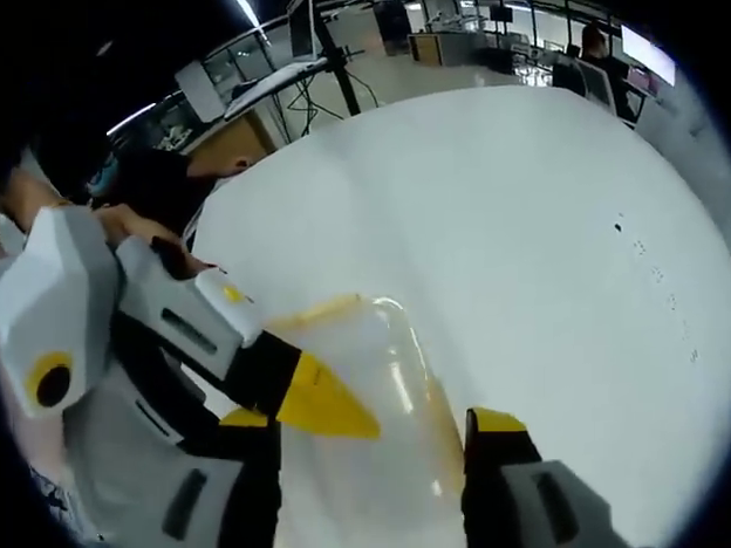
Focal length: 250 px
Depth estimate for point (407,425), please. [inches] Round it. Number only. 6
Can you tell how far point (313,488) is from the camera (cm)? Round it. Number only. 14
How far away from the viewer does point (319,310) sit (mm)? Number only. 233
